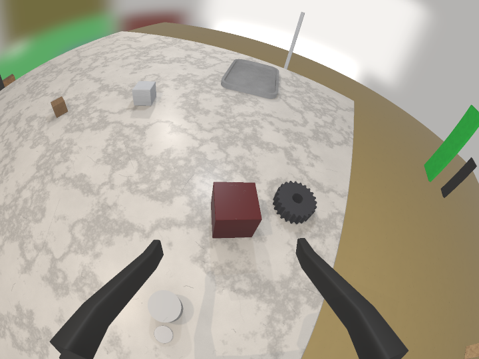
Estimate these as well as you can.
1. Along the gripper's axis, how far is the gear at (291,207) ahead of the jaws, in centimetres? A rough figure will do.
Roughly 13 centimetres.
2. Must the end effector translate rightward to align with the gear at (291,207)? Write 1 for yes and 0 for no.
1
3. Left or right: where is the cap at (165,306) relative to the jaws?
Left.
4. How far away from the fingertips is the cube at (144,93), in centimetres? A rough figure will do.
Roughly 36 centimetres.
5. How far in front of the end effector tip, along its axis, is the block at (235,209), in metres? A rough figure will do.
Roughly 0.08 metres.
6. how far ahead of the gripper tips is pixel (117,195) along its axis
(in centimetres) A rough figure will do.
Roughly 12 centimetres.
